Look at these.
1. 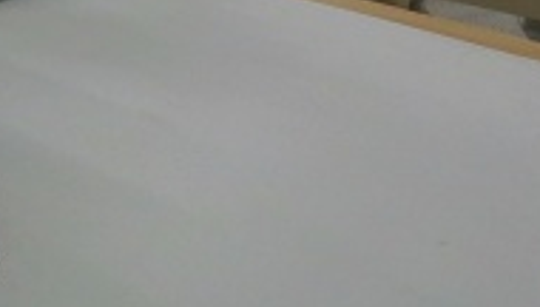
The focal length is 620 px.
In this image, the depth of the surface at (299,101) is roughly 34 cm.
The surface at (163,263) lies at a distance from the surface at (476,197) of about 14 cm.
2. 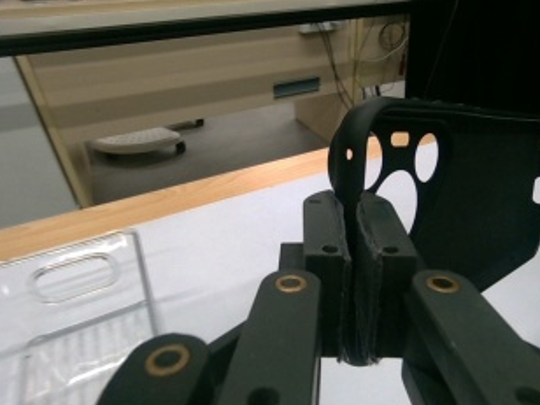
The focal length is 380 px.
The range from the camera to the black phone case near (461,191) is 13 cm.
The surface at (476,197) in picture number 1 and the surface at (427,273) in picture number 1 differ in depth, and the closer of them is the surface at (427,273) in picture number 1.
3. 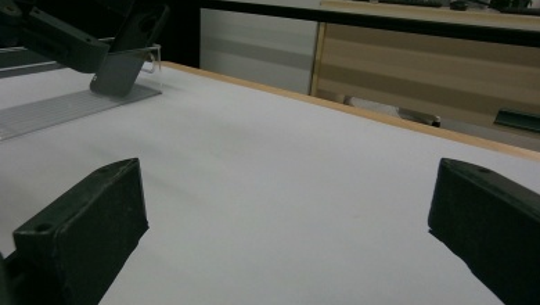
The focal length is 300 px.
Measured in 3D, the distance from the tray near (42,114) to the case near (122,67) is 11 cm.
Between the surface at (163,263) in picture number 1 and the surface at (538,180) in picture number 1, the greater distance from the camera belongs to the surface at (538,180) in picture number 1.
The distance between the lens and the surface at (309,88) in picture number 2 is 158 cm.
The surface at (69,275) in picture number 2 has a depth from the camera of 37 cm.
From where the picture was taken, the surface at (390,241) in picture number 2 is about 8 cm away.
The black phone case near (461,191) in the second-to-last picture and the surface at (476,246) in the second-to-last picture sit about 3 cm from each other.
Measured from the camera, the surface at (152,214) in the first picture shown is 25 cm away.
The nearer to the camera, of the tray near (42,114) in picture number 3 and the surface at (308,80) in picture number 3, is the tray near (42,114) in picture number 3.
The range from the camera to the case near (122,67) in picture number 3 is 40 cm.
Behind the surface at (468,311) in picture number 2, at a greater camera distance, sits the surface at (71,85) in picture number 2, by 121 cm.
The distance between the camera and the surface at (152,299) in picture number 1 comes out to 21 cm.
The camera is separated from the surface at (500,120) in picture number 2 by 14 cm.
